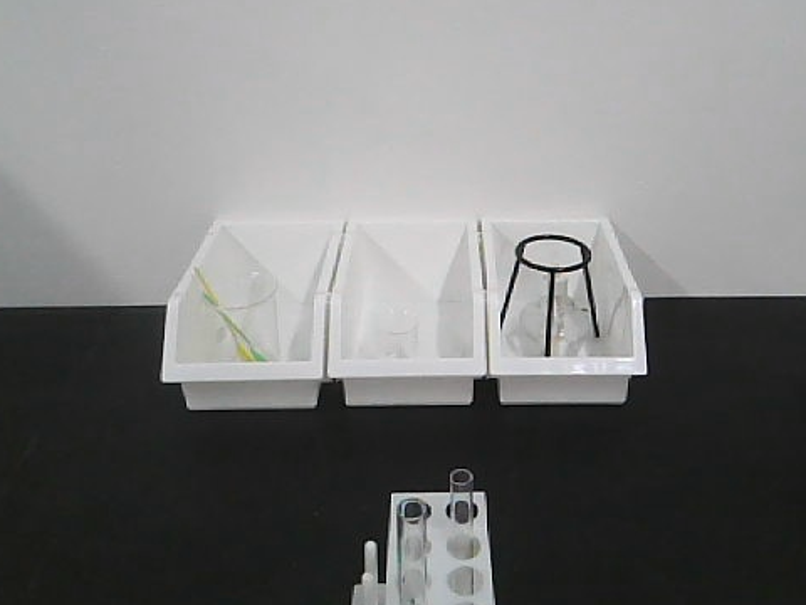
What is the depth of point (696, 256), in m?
1.018
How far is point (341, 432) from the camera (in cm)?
82.4
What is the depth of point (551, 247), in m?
0.993
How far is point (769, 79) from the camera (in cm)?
93.8
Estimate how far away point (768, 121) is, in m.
0.958
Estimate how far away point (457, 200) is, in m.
0.984
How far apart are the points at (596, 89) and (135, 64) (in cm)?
51.3
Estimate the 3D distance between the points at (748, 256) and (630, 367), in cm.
30.8
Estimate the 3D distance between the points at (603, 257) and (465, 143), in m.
0.211
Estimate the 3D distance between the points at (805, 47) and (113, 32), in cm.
76.5
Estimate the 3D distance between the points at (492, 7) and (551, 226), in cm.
26.3
